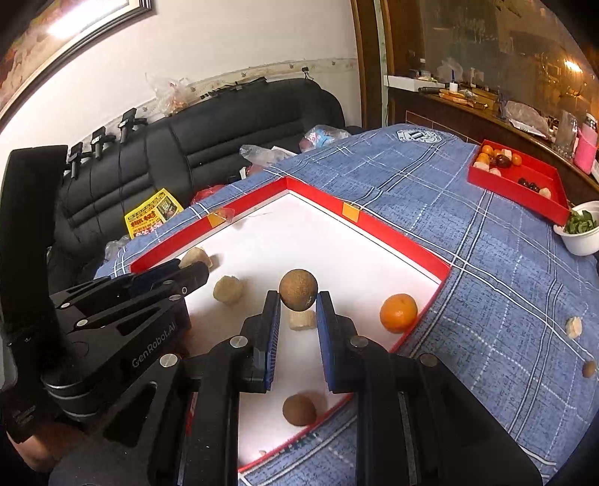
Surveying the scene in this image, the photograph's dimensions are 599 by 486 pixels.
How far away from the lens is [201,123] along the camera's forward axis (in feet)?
3.021

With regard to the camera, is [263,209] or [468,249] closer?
[468,249]

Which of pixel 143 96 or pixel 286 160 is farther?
pixel 143 96

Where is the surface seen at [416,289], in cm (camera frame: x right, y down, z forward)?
(11.6, 4.4, 19.8)

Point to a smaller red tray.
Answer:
(517, 187)

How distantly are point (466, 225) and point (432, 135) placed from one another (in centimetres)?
36.2

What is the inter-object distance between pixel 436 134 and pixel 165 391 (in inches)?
26.73

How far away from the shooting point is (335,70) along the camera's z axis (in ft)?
3.788

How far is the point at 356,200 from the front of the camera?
31.1 cm

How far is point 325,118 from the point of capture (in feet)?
3.624

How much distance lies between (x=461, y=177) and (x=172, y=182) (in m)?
1.080

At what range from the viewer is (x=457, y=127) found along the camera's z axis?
623 mm

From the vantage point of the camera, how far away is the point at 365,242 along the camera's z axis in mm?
251

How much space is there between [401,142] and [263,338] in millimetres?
525

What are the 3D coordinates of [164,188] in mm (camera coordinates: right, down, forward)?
(-611, -260, 926)

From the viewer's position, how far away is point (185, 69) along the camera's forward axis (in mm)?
860

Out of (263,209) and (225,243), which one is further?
(263,209)

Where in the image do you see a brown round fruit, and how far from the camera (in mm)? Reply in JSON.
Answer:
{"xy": [298, 289], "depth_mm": 114}

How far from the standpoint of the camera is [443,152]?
40.7 cm
